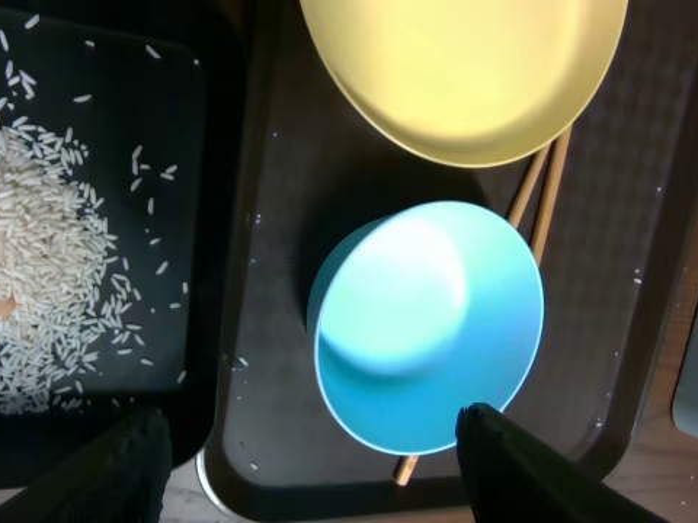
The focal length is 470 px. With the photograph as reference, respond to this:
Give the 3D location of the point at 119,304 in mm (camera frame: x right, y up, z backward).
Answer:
(-103, -19, -204)

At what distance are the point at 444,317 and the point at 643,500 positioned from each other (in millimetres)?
268

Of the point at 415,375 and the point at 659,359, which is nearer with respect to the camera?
the point at 415,375

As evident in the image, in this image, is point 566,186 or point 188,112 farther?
point 566,186

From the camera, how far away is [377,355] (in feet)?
0.853

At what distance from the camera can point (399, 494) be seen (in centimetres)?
28.0

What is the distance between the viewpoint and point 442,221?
23.4 centimetres

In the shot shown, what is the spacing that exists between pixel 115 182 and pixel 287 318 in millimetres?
103

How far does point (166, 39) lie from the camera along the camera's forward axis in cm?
19.2

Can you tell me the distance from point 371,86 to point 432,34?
43 mm

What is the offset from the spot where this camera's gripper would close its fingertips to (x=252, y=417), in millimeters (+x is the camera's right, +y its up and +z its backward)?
(-41, -47, -146)

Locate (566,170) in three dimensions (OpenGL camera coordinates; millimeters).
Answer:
(130, 54, -293)

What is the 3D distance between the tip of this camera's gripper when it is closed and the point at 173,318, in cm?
14.1

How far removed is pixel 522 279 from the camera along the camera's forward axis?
240 millimetres

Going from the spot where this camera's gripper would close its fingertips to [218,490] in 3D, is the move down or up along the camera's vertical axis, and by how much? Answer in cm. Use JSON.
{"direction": "down", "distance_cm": 8.1}

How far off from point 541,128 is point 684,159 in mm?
132

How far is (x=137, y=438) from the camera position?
8.2 centimetres

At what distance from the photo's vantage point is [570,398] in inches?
13.03

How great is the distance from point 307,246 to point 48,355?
12.7 centimetres

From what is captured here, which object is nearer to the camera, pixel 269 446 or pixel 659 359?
pixel 269 446

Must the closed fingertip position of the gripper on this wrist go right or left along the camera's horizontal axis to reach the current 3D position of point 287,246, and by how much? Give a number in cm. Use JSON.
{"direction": "left", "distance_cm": 2.2}

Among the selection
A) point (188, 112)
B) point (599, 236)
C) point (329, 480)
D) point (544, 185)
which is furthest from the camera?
point (599, 236)

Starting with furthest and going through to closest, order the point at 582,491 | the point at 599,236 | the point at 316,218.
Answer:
the point at 599,236 → the point at 316,218 → the point at 582,491

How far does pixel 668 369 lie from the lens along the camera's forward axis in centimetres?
37.2

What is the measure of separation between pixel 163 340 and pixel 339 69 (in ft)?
0.499

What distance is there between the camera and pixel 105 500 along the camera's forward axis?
0.070 m

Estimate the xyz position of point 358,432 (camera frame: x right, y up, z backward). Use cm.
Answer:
(0.4, -7.8, -21.7)
